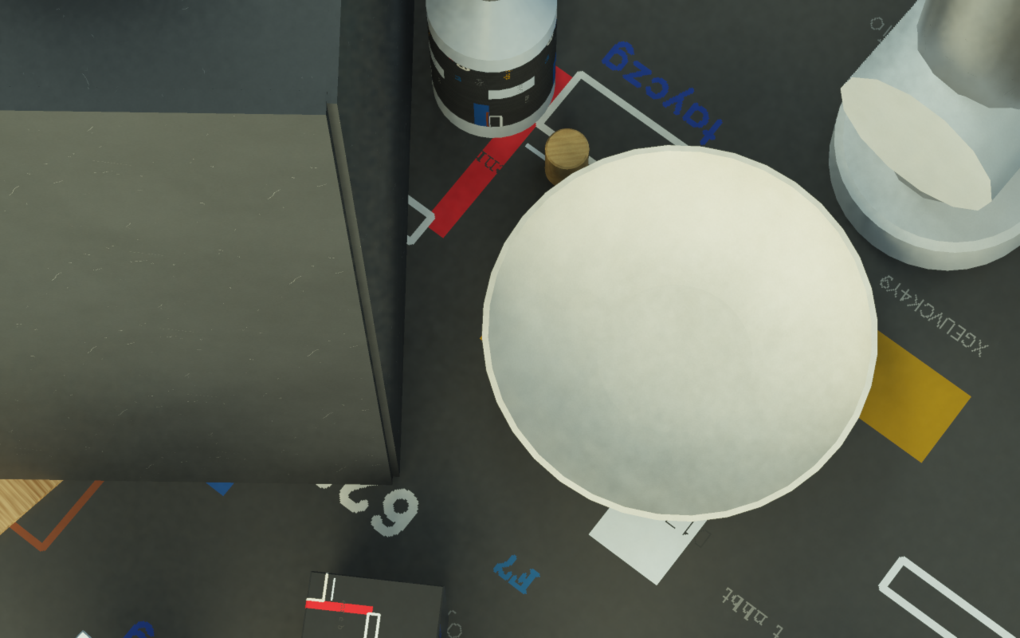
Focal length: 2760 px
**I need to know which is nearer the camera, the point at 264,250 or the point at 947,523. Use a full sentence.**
Of the point at 264,250 and the point at 947,523, the camera is closer to the point at 264,250.

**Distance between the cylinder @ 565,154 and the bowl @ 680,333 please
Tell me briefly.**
Straight-line distance, the cylinder @ 565,154 to the bowl @ 680,333: 0.11 metres.

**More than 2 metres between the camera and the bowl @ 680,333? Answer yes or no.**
no

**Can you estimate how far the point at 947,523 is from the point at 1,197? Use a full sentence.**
The distance separating the point at 1,197 and the point at 947,523 is roughly 0.57 metres.

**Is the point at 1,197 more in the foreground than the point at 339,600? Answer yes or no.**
yes

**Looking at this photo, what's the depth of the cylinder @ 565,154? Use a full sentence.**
From the viewpoint of this photo, the cylinder @ 565,154 is 1.40 metres away.

